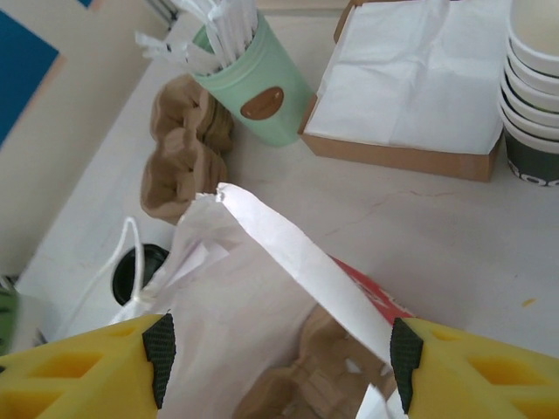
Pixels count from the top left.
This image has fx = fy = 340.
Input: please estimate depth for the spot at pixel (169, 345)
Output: Roughly 92 mm.
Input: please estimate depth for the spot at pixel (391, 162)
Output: Roughly 387 mm.
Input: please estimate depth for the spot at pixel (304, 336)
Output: Roughly 334 mm.
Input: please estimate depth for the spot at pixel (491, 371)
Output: Roughly 71 mm.
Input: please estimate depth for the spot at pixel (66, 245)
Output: Roughly 677 mm.
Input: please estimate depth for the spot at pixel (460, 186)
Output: Roughly 356 mm.
